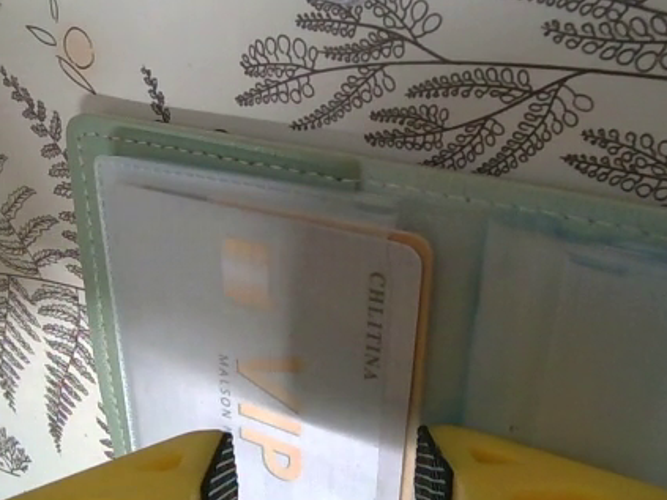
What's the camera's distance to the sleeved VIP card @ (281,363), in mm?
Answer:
99
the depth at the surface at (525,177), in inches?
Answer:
3.1
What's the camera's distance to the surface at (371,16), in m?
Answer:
0.080
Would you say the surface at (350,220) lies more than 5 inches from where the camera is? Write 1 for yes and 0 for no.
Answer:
0
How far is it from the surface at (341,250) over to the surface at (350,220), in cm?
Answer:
0.5
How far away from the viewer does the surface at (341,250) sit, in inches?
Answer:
3.4
